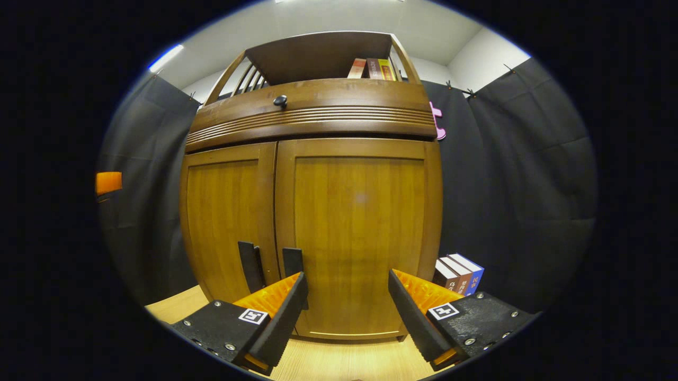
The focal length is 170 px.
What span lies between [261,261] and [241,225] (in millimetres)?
88

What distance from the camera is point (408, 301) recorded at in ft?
0.279

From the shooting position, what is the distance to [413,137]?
0.263 meters

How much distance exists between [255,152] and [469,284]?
61.6 cm

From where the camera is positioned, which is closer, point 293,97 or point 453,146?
point 293,97

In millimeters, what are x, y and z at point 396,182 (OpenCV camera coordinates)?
(88, -21, 258)

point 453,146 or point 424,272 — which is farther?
point 453,146

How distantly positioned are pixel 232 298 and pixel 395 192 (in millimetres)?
474

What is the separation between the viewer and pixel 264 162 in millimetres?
271

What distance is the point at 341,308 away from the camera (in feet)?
0.882

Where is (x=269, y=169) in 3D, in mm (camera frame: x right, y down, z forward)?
(-124, -50, 271)

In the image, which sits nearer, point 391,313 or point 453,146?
point 391,313

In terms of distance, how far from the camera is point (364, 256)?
264 millimetres

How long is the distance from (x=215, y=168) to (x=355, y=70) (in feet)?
1.820

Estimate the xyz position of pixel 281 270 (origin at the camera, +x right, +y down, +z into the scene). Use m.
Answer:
(-0.113, 0.163, 0.277)

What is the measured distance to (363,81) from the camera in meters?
0.272

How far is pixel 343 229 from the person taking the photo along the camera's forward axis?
0.266 m

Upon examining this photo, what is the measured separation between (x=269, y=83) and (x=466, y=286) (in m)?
1.276

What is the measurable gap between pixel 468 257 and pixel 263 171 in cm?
105.3

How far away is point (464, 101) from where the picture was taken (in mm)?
780

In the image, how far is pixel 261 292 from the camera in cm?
9.6
